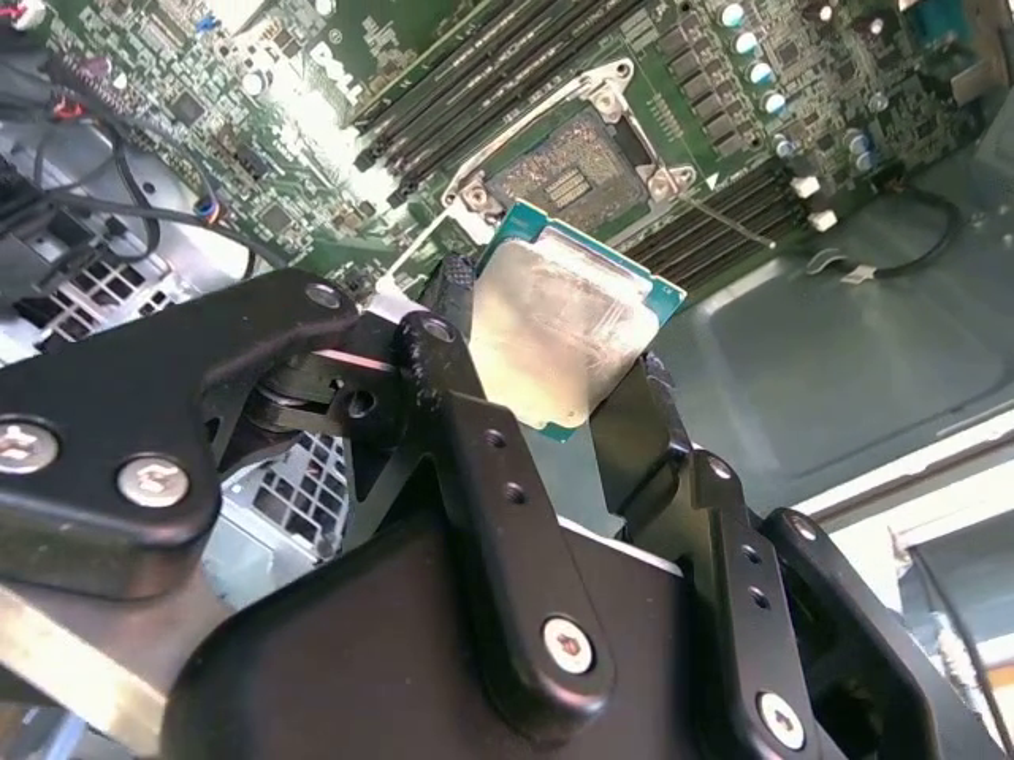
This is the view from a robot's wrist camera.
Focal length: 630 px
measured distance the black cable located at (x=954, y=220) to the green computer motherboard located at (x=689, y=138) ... 11.1 cm.
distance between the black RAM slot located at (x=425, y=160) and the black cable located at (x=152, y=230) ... 13.4 cm.
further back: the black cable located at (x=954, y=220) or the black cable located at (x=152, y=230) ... The black cable located at (x=152, y=230).
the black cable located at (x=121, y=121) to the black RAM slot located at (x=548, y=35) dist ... 18.8 cm.
